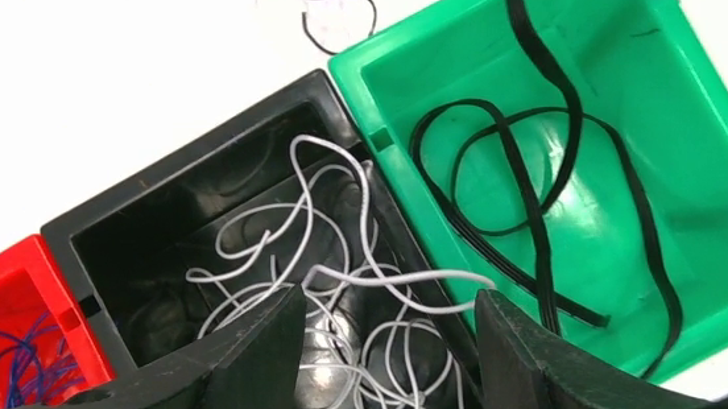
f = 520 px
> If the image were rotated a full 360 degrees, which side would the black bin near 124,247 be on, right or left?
Left
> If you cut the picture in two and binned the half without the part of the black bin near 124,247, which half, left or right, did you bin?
Right
